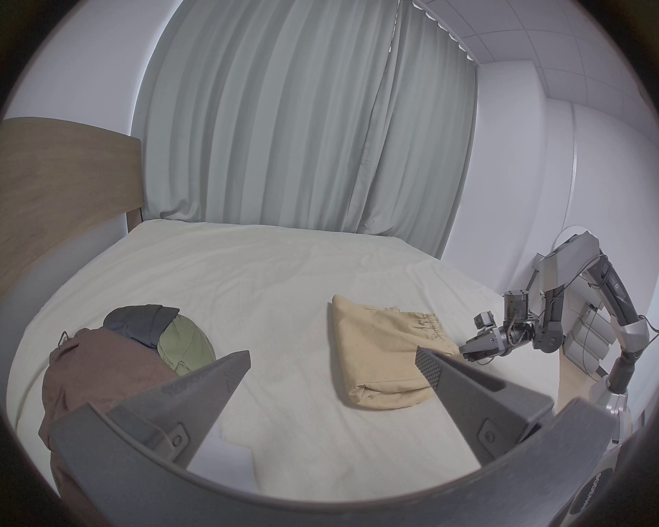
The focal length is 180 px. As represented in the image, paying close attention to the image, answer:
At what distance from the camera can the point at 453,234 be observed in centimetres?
178.0

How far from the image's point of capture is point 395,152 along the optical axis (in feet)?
3.94

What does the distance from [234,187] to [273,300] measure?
852 millimetres

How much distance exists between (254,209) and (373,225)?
919 millimetres

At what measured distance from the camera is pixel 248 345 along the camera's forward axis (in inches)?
11.39

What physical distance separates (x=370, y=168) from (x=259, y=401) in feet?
4.52

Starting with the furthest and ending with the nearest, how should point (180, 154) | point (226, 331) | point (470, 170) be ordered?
point (470, 170) → point (180, 154) → point (226, 331)

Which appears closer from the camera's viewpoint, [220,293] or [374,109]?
[220,293]

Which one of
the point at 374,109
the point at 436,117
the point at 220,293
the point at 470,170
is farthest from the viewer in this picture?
the point at 470,170

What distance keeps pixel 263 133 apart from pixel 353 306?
1043mm

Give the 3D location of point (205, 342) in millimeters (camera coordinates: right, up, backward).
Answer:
(-209, -132, -248)

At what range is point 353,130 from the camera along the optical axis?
3.429 ft

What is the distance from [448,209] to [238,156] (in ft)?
6.58

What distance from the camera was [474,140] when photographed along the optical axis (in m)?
1.38

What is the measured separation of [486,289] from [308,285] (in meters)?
1.04

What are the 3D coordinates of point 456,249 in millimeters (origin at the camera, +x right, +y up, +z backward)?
(1457, 171, -1772)

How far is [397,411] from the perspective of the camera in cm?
22.3

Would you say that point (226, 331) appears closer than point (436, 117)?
Yes

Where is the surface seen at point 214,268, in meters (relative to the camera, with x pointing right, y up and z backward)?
(-0.351, -0.013, -0.485)

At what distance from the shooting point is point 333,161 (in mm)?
1111

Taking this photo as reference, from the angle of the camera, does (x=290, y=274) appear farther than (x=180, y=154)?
No

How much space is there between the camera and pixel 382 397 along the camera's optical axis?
0.22 metres

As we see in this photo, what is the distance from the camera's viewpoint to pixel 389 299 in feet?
1.77
